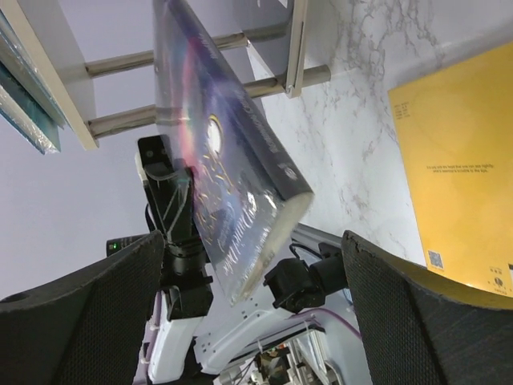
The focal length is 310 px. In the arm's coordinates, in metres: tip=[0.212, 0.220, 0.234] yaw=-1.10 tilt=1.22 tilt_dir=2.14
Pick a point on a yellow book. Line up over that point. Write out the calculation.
Yellow book: pixel (453, 114)
Going straight down, the gripper lands at: (269, 230)
Offset right in the picture ~ -0.070 m (as if seen from straight overhead; perspective puts the point's pixel right of the landing spot)
Offset up in the picture ~ -0.043 m (as if seen from straight overhead; perspective puts the point's pixel above the landing spot)
Picture right, in the arm's axes = (cos(yaw), sin(yaw)) = (cos(-1.10), sin(-1.10)) = (0.454, -0.891)
Picture up, in the arm's axes = (-sin(yaw), cos(yaw)) = (0.891, 0.454)
Move = offset right * picture right + offset up * picture up = -0.070 * (0.454, -0.891) + (-0.043) * (0.891, 0.454) = (-0.070, 0.043) m
New position = tip + move = (0.212, 0.220) + (-0.070, 0.043) = (0.142, 0.263) m
Distance to move = sqrt((-0.070)**2 + 0.043**2) = 0.082 m
Lined up already (within 0.02 m)? 0.082 >= 0.02, so no
